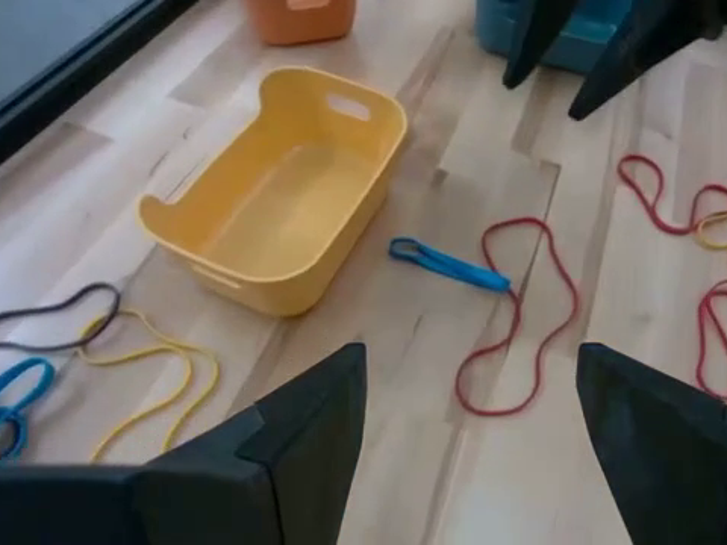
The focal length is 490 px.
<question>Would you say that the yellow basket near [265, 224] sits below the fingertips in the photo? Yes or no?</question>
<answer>No</answer>
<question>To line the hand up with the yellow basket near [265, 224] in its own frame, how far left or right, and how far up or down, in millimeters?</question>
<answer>117 mm to the left, then 21 mm down</answer>
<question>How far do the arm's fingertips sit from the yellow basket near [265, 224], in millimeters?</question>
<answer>Around 245 mm</answer>
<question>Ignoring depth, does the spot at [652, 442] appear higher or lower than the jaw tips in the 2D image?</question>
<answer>Lower</answer>
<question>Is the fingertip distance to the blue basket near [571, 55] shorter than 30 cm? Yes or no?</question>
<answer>No</answer>
